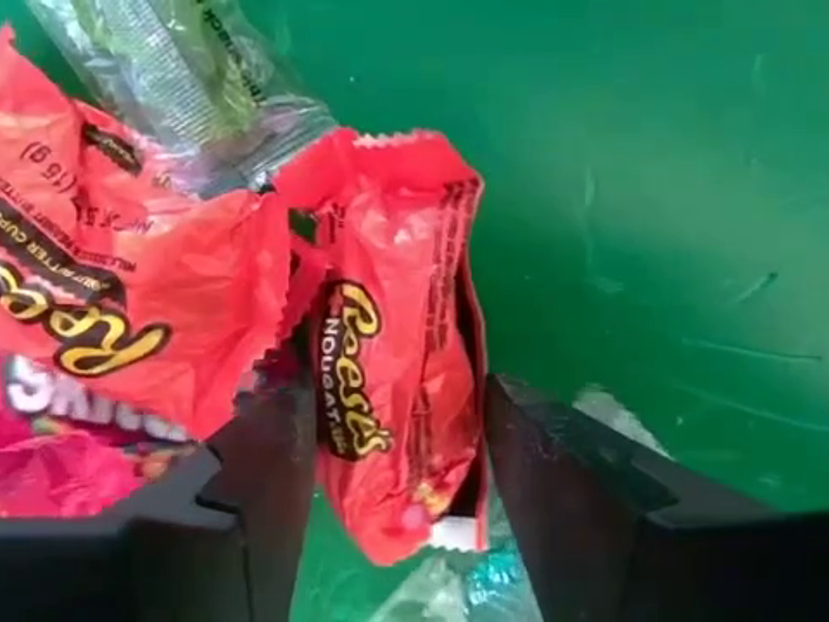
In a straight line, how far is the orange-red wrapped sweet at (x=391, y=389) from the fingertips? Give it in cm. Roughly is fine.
2 centimeters
